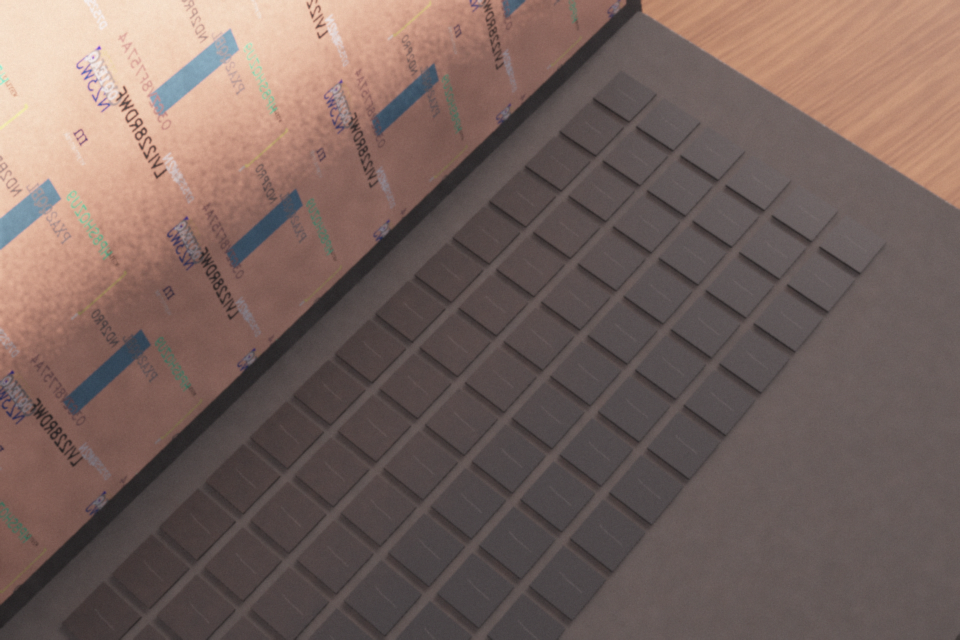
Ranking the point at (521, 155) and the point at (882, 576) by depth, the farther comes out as the point at (521, 155).
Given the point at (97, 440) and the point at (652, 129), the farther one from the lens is the point at (652, 129).
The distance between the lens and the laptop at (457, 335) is 439 millimetres.
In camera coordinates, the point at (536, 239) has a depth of 458 millimetres.
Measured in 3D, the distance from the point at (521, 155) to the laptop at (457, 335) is 74 millimetres.
